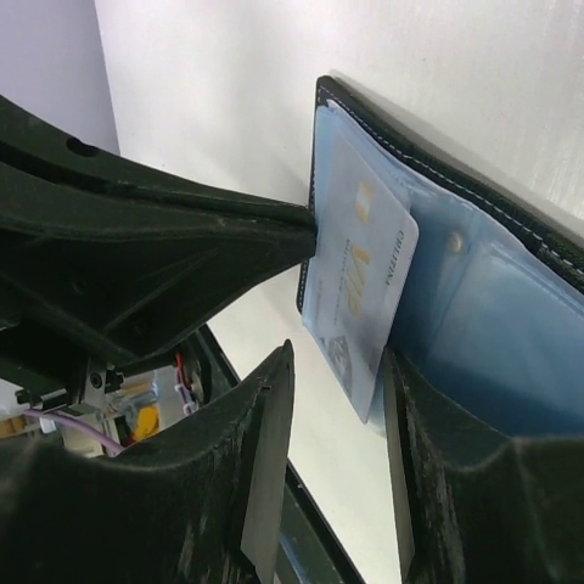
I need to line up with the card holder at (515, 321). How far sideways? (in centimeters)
right 4.1 cm
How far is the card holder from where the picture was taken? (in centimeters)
10.6 cm
